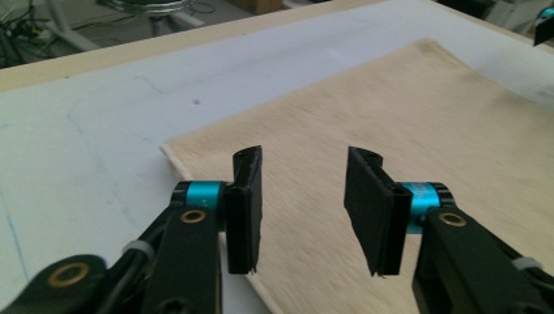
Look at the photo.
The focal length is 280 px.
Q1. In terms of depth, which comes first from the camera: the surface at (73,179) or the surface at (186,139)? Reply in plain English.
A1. The nearer one is the surface at (73,179).

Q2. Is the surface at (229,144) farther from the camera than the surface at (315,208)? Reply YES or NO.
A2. YES.

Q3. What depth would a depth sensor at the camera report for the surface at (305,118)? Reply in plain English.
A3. Roughly 0.259 meters from the viewpoint.

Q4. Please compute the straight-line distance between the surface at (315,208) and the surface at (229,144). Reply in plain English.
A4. It comes to 0.084 meters.

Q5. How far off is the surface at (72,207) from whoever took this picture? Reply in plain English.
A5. About 0.174 meters.

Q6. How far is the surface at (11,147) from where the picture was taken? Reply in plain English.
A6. 0.200 meters or so.

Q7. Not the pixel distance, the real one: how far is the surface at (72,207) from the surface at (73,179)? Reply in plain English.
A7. Straight line: 0.022 meters.

